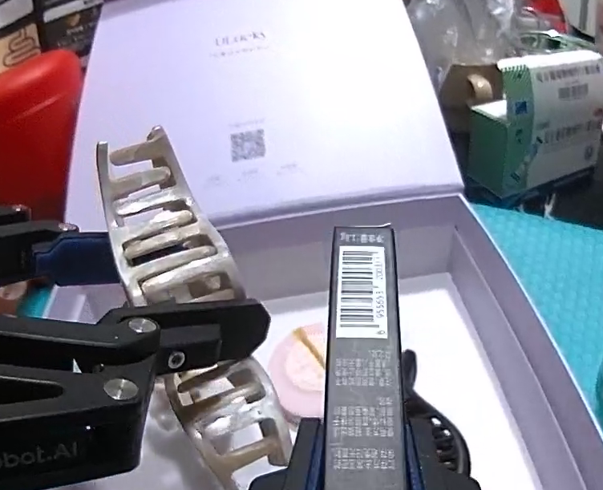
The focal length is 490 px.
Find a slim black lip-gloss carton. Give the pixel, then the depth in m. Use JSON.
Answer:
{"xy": [363, 398], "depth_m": 0.105}

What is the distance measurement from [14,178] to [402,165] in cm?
24.5

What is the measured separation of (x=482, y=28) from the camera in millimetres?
373

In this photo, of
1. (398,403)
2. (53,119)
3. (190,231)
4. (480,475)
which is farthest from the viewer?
(53,119)

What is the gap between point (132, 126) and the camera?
28.4cm

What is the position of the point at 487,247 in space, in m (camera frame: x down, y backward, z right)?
(0.000, -0.225, 0.088)

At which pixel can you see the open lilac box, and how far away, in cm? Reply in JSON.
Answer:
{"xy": [544, 366], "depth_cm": 17.2}

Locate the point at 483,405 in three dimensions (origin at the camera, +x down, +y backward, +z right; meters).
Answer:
(0.073, -0.208, 0.083)

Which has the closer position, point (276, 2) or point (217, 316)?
point (217, 316)

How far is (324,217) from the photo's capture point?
0.839 ft

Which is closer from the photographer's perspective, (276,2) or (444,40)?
(276,2)

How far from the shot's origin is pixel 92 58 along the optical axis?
1.030 feet

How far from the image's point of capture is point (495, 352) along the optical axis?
219mm

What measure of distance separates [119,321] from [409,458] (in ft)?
0.244

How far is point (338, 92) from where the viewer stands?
11.04 inches

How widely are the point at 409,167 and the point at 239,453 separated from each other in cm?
18.0

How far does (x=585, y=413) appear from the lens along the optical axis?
14.1 cm

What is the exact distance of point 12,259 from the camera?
0.149 metres

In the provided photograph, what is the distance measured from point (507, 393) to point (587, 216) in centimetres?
19.9

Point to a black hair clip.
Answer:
(439, 422)
